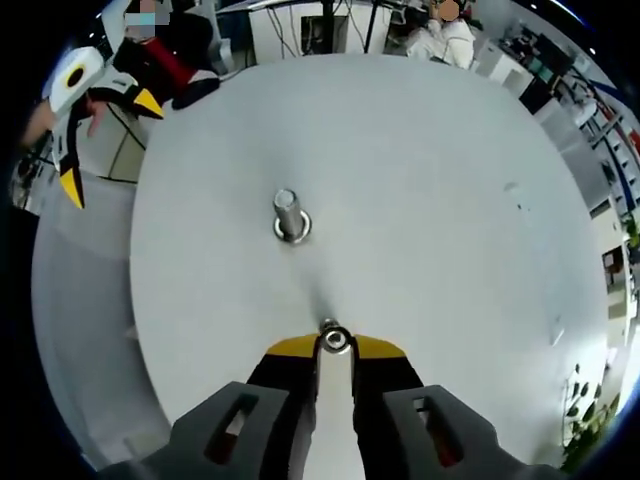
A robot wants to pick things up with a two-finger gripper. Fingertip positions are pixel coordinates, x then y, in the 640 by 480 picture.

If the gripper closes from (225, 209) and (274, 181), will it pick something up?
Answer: No

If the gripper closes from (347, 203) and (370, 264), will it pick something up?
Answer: No

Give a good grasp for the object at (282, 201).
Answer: [[263, 209], [319, 229]]

